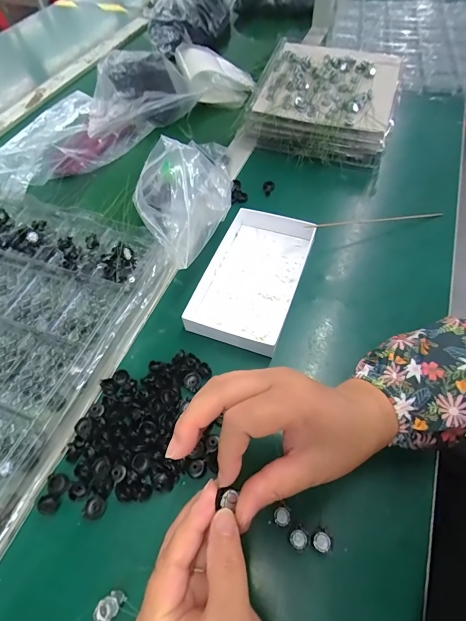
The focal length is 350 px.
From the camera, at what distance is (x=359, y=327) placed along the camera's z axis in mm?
370

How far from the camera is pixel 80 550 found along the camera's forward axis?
10.56 inches

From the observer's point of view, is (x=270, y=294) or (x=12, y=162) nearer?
(x=270, y=294)

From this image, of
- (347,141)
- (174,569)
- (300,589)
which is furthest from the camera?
(347,141)

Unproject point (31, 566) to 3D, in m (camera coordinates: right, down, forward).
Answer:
(-0.152, 0.194, 0.263)

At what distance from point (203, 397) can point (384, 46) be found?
85.9 centimetres

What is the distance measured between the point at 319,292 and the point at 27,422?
0.31 m

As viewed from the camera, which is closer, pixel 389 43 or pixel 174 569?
pixel 174 569

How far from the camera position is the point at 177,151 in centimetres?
36.6

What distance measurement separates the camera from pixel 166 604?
0.17m

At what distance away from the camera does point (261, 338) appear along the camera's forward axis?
36.1cm

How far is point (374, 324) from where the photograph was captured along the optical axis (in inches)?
14.63

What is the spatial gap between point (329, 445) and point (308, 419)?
25 mm

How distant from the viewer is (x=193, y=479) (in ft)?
0.95

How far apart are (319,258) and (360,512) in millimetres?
269

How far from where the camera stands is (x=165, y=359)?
0.35m

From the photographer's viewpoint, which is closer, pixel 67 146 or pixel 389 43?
pixel 67 146

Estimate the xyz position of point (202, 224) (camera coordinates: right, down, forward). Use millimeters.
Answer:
(-32, -93, 374)

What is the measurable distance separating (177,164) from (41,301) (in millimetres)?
200

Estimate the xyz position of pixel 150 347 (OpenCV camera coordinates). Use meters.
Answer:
(-0.086, 0.039, 0.367)

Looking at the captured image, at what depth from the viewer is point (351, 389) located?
250mm

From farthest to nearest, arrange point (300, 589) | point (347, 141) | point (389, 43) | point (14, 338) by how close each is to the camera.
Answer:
point (389, 43)
point (347, 141)
point (14, 338)
point (300, 589)
